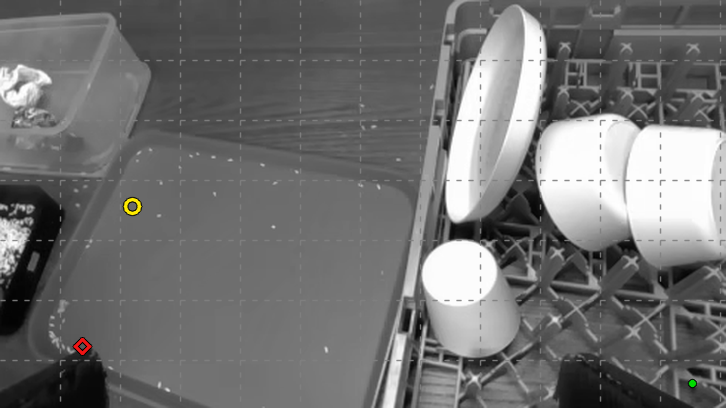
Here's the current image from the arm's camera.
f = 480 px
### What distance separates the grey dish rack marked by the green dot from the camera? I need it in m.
0.403

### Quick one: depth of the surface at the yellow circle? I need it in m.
0.585

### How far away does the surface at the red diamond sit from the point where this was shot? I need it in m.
0.516

